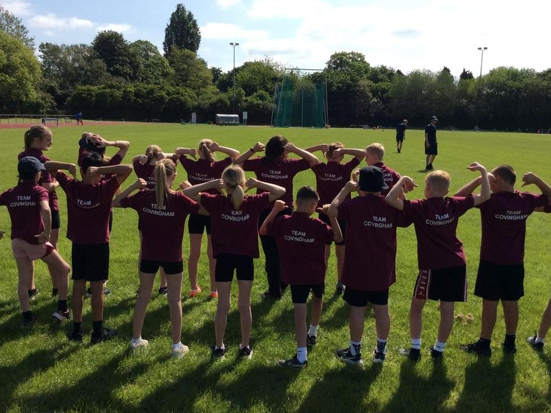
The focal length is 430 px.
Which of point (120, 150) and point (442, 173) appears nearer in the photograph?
point (442, 173)

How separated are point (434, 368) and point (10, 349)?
169 inches

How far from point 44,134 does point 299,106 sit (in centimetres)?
6194

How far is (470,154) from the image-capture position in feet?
81.4

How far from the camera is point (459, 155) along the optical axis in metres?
23.5

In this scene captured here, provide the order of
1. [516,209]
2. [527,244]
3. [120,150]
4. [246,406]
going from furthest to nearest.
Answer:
[527,244] > [120,150] > [516,209] > [246,406]

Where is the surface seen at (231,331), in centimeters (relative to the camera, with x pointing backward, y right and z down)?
(-498, -51, 144)

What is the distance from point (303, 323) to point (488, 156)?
22669 millimetres

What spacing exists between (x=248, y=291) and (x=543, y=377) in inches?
117

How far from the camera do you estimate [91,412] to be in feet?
11.7

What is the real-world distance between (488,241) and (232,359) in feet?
9.52

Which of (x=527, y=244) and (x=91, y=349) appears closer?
(x=91, y=349)

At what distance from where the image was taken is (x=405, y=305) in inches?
228

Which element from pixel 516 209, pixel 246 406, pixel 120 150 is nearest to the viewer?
pixel 246 406

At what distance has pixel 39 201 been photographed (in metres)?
4.70

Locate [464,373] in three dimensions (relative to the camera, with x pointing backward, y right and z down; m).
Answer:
(-4.22, 1.84, 1.62)

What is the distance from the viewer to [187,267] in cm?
697

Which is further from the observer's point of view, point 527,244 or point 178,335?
point 527,244

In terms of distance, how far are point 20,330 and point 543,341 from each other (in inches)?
227

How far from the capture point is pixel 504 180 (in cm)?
446

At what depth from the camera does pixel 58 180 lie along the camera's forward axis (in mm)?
4739

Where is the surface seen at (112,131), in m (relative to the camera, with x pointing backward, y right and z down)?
(-38.21, -14.36, -6.57)

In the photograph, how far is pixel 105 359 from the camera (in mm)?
4338
